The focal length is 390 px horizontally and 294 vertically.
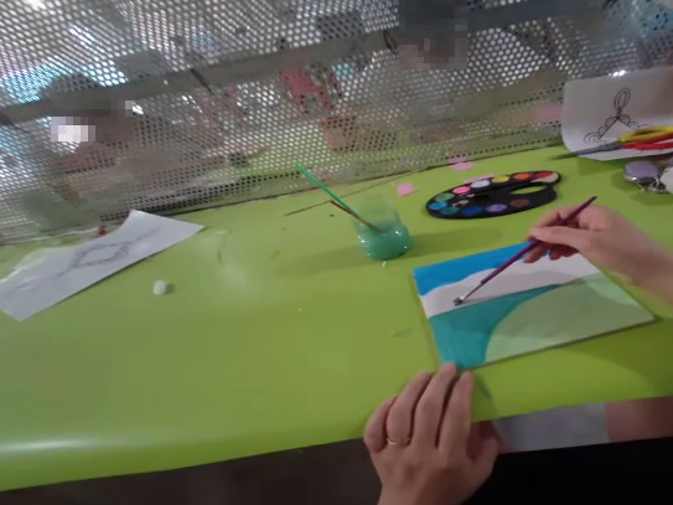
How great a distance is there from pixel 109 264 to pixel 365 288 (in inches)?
19.67

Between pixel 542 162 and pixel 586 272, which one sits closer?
pixel 586 272

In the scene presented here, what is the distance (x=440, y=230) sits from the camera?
52.0 centimetres

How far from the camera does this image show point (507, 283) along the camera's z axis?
14.06 inches

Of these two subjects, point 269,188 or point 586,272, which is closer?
point 586,272

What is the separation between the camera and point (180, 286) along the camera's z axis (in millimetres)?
603

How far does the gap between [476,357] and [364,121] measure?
97.7 centimetres

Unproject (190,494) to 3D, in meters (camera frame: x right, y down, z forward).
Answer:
(-0.308, 0.694, 0.899)

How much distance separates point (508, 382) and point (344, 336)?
17.1 cm

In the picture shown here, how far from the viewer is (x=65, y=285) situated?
73.3cm

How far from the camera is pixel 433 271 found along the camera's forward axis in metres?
0.428

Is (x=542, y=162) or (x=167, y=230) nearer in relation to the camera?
(x=542, y=162)

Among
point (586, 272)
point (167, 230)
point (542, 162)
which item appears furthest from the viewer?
point (167, 230)

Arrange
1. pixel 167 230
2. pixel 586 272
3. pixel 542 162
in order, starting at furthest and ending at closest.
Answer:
pixel 167 230 > pixel 542 162 > pixel 586 272

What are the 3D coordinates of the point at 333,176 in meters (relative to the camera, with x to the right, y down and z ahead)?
(0.001, -0.199, 0.819)

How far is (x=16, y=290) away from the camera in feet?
2.535

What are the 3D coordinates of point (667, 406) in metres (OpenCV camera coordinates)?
(0.462, 0.287, 0.428)

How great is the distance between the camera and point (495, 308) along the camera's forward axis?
1.088 ft

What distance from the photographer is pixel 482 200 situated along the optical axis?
0.550 meters

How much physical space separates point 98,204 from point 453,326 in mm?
989

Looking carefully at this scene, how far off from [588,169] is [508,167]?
13.4 centimetres

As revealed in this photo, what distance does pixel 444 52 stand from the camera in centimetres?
122.1

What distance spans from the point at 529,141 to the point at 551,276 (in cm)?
51.4
